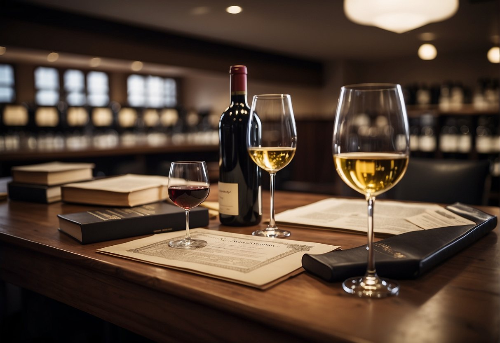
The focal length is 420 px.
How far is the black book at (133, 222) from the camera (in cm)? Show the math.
Endpoints: (60, 230), (207, 209)
Actual size ≈ 31.7 cm
Size in the image = √((207 - 60)² + (230 - 209)²) = 148 px
Distance = focal length × actual size / size in the image = 420 × 31.7 / 148 = 90.0 cm
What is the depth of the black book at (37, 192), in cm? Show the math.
Endpoints: (7, 190), (61, 195)
Actual size ≈ 17.5 cm
Size in the image = √((61 - 7)² + (195 - 190)²) = 54 px
Distance = focal length × actual size / size in the image = 420 × 17.5 / 54 = 136.1 cm
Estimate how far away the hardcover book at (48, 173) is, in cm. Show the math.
Endpoints: (12, 173), (92, 173)
Actual size ≈ 27.2 cm
Size in the image = 92 - 12 = 80 px
Distance = focal length × actual size / size in the image = 420 × 27.2 / 80 = 142.8 cm
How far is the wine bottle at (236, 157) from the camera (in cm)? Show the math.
Endpoints: (236, 65), (240, 226)
Actual size ≈ 36.5 cm
Size in the image = √((240 - 236)² + (226 - 65)²) = 161 px
Distance = focal length × actual size / size in the image = 420 × 36.5 / 161 = 95.2 cm
